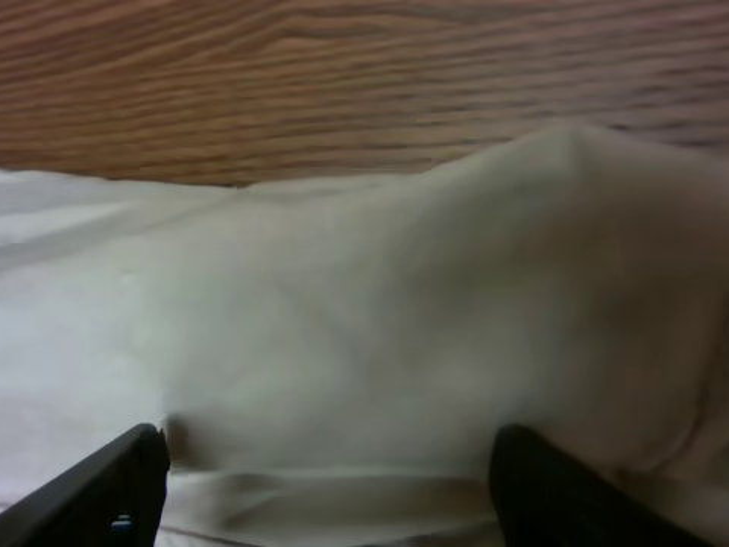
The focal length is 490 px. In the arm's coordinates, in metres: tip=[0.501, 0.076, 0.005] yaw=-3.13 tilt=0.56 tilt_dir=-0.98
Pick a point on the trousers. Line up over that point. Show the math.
Trousers: pixel (350, 318)
Going straight down, the gripper lands at: (350, 431)
Offset right in the picture ≈ -0.001 m
Offset up in the picture ≈ 0.025 m
Picture right, in the arm's axes = (cos(yaw), sin(yaw)) = (cos(-3.13), sin(-3.13)) = (-1.000, -0.012)
Picture up, in the arm's axes = (-sin(yaw), cos(yaw)) = (0.012, -1.000)
Move = offset right × picture right + offset up × picture up = -0.001 × (-1.000, -0.012) + 0.025 × (0.012, -1.000) = (0.001, -0.025) m
Target = tip + move = (0.501, 0.076) + (0.001, -0.025) = (0.502, 0.051) m
Distance to move = √(0.001² + (-0.025)²) = 0.025 m
Already lined up (within 0.02 m)? 0.025 ≥ 0.02, so no
